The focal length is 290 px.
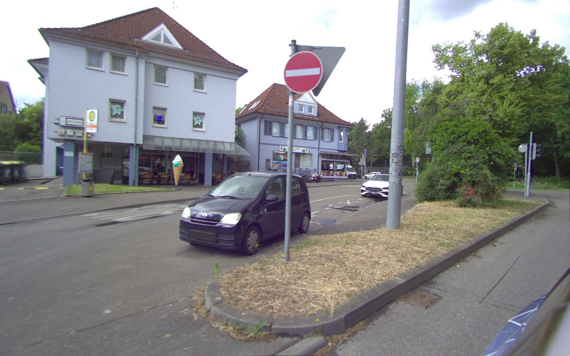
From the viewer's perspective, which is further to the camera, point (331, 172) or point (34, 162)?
point (331, 172)

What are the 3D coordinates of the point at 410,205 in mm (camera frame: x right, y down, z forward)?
(5442, 1240, 12391)

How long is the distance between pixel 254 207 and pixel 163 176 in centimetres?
1762

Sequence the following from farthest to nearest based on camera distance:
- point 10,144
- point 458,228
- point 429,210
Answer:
1. point 10,144
2. point 429,210
3. point 458,228

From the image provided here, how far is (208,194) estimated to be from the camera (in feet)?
19.8

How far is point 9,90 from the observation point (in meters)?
42.9

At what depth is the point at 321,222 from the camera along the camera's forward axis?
897 centimetres

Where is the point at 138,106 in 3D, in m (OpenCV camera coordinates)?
(-9.44, -4.37, 19.55)

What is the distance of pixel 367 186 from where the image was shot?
17.9 metres

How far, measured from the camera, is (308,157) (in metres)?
36.5

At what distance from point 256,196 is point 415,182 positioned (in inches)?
407

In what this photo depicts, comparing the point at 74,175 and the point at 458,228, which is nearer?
the point at 458,228

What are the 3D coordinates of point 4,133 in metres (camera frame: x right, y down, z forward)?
(-32.80, -4.68, 34.93)

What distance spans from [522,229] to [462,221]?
1.74 m

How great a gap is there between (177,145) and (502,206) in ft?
62.5

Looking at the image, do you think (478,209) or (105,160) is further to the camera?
(105,160)

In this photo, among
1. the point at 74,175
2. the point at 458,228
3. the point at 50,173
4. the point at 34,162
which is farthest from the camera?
the point at 34,162

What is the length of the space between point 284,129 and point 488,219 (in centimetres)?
2692

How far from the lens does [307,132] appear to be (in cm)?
3566

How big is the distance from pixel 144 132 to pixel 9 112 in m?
38.7

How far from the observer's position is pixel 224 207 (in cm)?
510

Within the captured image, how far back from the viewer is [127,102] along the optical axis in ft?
63.0

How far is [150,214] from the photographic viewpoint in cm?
960
